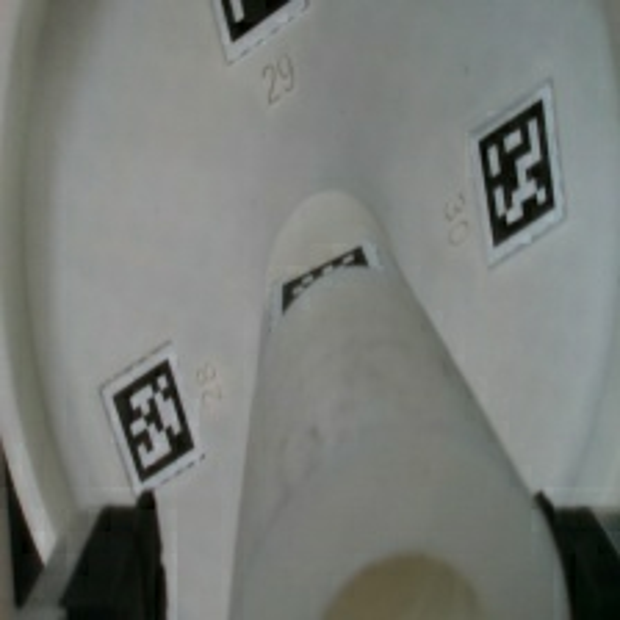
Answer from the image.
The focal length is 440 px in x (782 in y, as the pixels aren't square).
How far away from the viewer does the point at 172,62 sit? Use a full sentence.
Relative to the camera, the point at 172,62 sits at a depth of 0.125 m.

Length of the straight line joining the point at 214,253 and the point at 579,139? Use a full sentence.
The distance of the point at 214,253 from the point at 579,139 is about 0.115 m.

Checking: how far is the point at 269,427 from my camera right now? Use a full sentence.
From the viewpoint of this photo, the point at 269,427 is 0.061 m away.

Looking at this photo, what's the depth of the point at 250,137? Use a full sentence.
The range from the camera to the point at 250,137 is 0.130 m.

Tell me the distance from the camera to the point at 579,139. Tell me briefly.
The point at 579,139 is at a depth of 0.136 m.

Need depth of the point at 76,502 from the camera. Tell me briefly.
The depth of the point at 76,502 is 0.146 m.

